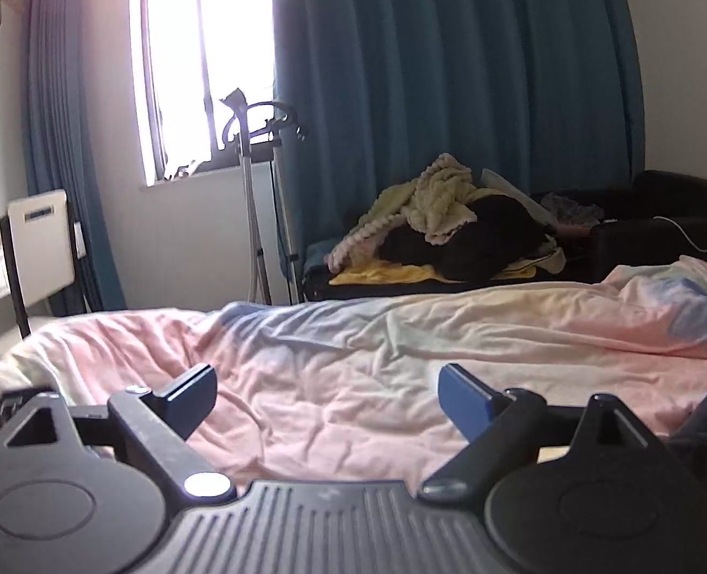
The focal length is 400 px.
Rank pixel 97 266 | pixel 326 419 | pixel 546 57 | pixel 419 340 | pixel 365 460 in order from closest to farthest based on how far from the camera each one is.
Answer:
pixel 365 460
pixel 326 419
pixel 419 340
pixel 546 57
pixel 97 266

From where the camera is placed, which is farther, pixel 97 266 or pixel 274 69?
pixel 97 266

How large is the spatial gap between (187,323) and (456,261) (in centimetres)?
80.8

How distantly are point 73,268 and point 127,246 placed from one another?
0.587m

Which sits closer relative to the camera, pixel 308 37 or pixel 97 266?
pixel 308 37

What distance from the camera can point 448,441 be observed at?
36.6 centimetres

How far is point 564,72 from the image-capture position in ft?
4.495

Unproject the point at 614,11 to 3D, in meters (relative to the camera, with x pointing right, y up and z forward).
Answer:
(1.235, 1.244, 1.231)

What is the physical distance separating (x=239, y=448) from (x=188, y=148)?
1709 mm

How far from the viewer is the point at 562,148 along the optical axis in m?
1.491

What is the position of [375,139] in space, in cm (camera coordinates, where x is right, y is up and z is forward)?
(9.1, 58.3, 152.3)

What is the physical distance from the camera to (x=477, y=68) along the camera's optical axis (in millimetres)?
1381

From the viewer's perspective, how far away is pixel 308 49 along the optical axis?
4.544ft

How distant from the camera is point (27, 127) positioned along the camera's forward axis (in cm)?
143.2

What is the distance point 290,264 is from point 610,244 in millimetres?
1036

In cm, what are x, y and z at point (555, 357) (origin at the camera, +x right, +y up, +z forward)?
(25.7, -9.0, 46.3)

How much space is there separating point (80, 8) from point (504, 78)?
2.068m

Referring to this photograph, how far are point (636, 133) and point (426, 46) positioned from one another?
1.061 meters

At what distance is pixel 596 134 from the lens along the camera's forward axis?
4.786 feet

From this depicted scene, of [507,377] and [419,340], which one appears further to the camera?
[419,340]

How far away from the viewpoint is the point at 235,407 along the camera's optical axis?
0.439 meters

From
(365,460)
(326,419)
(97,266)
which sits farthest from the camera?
(97,266)

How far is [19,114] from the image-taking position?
1398 mm
